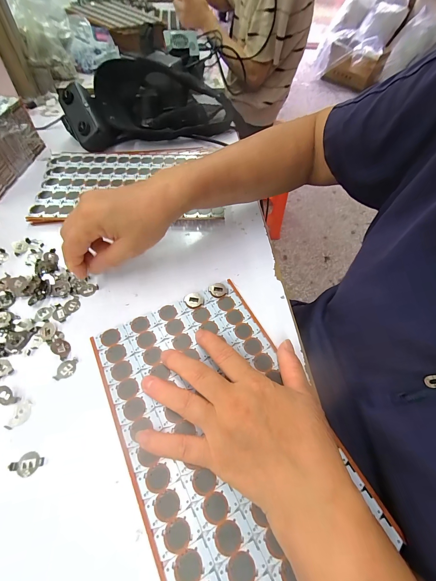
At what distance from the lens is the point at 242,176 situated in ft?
0.933

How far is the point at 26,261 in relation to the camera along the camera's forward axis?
0.302m

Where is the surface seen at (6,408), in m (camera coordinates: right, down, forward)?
(-0.180, 0.100, 0.218)

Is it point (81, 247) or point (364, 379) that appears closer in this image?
point (364, 379)

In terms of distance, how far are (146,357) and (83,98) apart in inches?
16.51

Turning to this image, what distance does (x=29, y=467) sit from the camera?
0.197 metres

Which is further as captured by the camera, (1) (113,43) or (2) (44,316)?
(1) (113,43)

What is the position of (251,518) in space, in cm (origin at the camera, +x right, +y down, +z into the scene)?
(2.4, 16.5, 18.5)

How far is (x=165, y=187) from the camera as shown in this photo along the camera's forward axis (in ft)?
0.811

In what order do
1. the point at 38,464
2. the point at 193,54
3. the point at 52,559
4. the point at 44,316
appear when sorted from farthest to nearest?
the point at 193,54, the point at 44,316, the point at 38,464, the point at 52,559

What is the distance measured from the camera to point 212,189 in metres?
0.273

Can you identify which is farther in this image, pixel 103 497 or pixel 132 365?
pixel 132 365

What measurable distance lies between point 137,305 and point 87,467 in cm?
14.5

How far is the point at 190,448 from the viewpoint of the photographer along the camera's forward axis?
0.624 ft

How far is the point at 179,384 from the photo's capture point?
233 millimetres

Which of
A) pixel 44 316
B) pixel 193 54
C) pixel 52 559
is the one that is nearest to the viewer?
pixel 52 559

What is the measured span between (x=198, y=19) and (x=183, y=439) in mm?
1107

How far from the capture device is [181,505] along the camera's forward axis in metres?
0.188

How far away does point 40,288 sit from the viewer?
279 millimetres

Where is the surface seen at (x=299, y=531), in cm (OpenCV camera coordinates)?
(4.7, 14.0, 14.9)

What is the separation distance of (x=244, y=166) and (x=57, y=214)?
24.7 centimetres

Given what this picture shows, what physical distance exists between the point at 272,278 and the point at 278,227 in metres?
1.185

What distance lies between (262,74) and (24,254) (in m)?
0.899
